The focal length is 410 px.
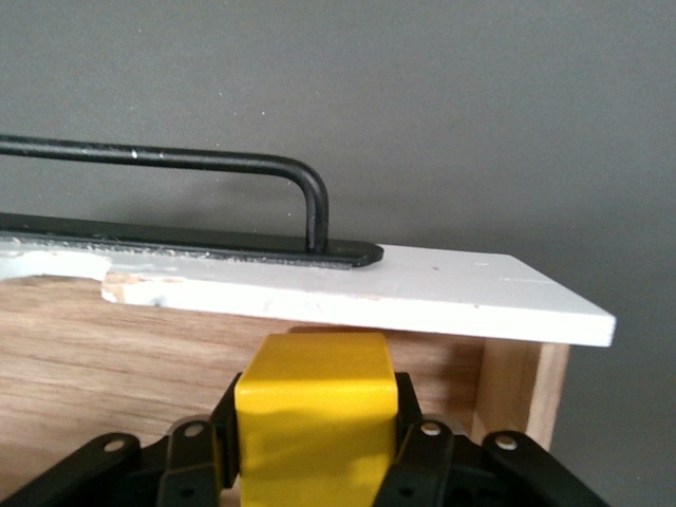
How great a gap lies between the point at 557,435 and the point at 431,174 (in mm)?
235

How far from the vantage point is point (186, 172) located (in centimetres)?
28.5

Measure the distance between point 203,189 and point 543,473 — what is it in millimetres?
261

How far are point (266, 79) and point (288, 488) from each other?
24.2 centimetres

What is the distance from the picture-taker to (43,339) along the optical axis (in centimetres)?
18.2

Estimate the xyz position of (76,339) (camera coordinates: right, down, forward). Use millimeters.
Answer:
(-118, 38, 181)

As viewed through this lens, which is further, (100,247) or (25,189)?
(25,189)

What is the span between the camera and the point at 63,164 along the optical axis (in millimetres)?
285

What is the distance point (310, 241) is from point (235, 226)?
0.16 m

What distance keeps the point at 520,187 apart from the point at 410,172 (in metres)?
0.08

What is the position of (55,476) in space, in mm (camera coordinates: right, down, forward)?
(-68, 53, 96)

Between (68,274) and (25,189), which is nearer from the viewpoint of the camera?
(68,274)

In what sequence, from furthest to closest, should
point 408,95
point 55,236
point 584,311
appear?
1. point 408,95
2. point 55,236
3. point 584,311

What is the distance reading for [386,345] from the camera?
0.487 ft

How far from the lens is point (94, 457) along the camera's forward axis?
10.2cm

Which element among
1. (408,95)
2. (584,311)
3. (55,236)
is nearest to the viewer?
(584,311)

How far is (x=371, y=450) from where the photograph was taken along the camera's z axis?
0.12 metres

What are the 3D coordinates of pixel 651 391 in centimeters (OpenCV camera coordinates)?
(24.4, 10.7, 31.8)

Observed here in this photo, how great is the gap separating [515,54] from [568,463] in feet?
1.04

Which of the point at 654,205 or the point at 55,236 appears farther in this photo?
the point at 654,205

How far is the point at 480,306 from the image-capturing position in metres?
0.11

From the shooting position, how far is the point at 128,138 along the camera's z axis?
28.1 cm

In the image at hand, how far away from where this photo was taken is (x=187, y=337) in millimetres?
180
